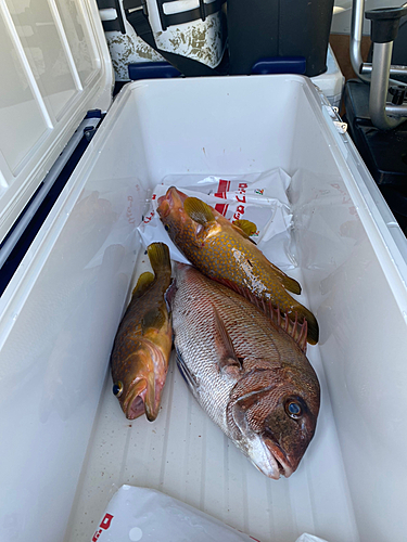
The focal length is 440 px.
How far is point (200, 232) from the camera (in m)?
0.901
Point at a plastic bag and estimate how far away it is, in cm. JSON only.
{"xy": [233, 207], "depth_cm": 111.2}
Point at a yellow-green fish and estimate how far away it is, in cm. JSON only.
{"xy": [143, 340], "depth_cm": 77.4}
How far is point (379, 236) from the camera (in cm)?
63.1
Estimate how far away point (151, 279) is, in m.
0.927
